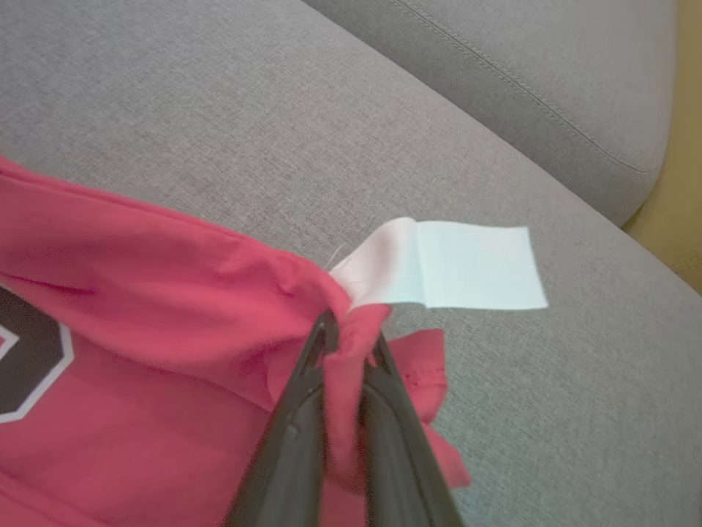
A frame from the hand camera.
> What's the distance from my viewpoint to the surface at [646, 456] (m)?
Depth: 0.184 m.
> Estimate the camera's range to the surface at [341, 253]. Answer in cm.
I'd say 17.6 cm.
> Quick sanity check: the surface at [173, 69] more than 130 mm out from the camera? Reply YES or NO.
YES
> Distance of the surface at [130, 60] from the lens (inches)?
I'd estimate 7.6 in.
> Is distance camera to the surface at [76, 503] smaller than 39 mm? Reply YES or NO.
NO
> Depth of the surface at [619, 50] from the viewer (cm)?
Looks like 48.7 cm.
